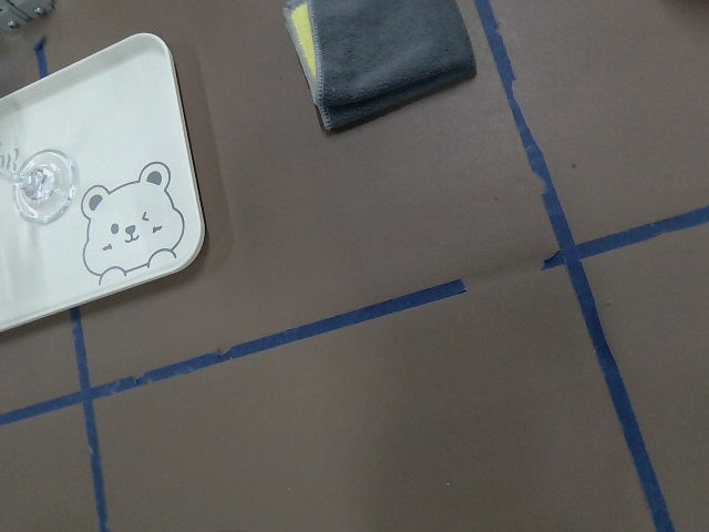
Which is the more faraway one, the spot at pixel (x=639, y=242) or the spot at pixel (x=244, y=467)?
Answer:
The spot at pixel (x=244, y=467)
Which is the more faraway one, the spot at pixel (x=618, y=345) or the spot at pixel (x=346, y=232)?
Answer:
The spot at pixel (x=346, y=232)
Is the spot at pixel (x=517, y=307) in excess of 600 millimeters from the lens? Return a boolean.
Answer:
False
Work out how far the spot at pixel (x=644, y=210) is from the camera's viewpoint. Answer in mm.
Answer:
332 millimeters
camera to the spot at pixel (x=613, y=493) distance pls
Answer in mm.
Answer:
313 millimeters
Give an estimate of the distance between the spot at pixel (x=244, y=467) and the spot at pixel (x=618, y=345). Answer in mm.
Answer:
275 millimeters
